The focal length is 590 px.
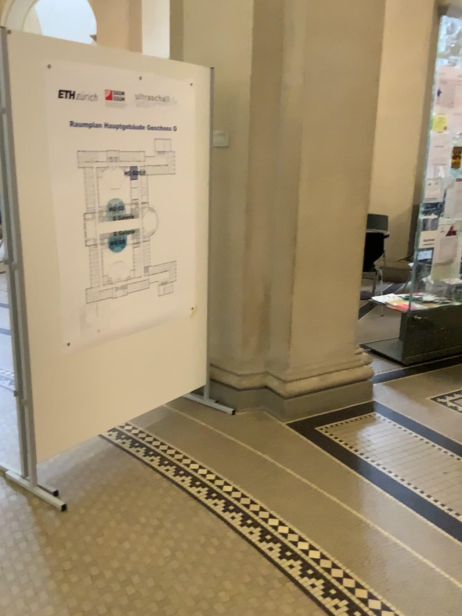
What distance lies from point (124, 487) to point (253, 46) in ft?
7.68

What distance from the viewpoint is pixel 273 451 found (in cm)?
308

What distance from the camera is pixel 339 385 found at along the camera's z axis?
361cm

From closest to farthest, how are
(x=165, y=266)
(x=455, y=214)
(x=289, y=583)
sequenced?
(x=289, y=583) → (x=165, y=266) → (x=455, y=214)

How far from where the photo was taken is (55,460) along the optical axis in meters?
2.84

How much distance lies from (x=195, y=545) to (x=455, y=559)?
3.32 ft

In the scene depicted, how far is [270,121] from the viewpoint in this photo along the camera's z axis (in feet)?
10.5

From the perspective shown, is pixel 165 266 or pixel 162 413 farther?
pixel 162 413

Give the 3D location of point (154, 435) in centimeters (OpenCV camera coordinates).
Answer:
(-42, 70, 322)

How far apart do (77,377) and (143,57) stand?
1.53 meters

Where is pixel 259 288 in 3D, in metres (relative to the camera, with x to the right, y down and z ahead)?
(0.17, -0.11, 3.45)

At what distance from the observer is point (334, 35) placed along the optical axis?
122 inches

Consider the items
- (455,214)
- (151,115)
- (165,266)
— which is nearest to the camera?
(151,115)

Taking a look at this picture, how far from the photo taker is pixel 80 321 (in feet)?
8.86

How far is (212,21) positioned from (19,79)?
1.42 meters

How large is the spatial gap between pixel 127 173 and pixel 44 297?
71 centimetres

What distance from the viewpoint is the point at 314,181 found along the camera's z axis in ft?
10.7

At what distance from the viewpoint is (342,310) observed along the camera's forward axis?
358cm

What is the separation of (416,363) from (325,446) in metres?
1.54

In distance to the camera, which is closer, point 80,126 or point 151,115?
point 80,126

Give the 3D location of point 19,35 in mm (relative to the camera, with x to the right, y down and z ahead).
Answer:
(-798, -1029, 2222)

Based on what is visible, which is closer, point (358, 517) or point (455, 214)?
point (358, 517)

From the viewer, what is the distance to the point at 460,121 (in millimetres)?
4108
